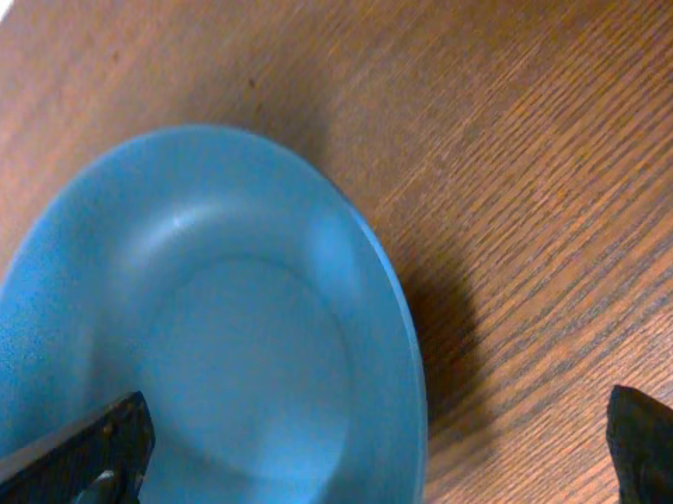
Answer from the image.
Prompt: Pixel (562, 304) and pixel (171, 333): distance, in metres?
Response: Roughly 0.174 m.

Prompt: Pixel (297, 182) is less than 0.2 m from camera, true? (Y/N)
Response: Y

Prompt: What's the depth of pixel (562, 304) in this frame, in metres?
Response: The depth is 0.148 m.

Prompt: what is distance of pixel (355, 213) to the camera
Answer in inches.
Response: Pixel (355, 213) sits about 5.5 in away.

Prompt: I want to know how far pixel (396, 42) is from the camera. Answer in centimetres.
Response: Somewhere near 19.1 cm.

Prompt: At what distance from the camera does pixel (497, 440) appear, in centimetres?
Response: Pixel (497, 440) sits about 15.2 cm away.

